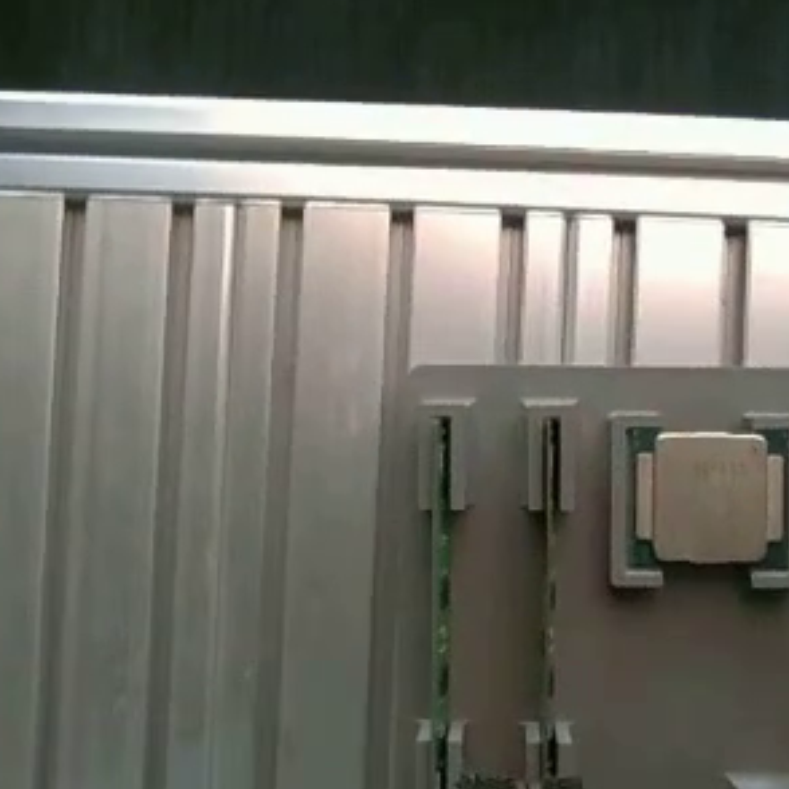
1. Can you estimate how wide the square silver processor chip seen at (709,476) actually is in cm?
4.3 centimeters
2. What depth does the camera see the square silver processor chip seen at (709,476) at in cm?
35.5 centimeters
